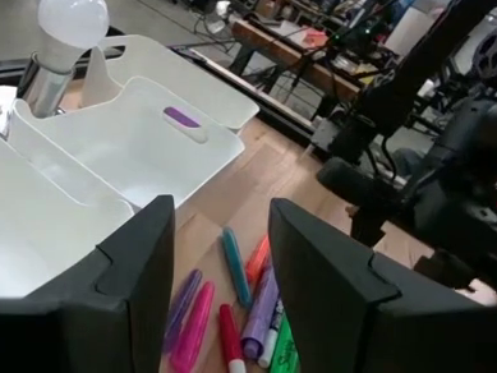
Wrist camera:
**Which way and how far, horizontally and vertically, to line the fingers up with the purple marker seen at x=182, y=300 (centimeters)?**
left 1.9 cm / down 15.9 cm

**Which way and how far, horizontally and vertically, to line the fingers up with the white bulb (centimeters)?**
left 10.5 cm / up 4.0 cm

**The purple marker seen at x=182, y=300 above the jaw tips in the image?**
no

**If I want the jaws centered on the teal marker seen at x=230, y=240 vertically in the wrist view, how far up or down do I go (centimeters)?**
down 16.4 cm

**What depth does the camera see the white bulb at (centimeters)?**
approx. 33.0 cm

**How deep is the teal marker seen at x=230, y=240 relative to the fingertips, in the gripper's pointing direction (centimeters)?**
approx. 24.5 cm

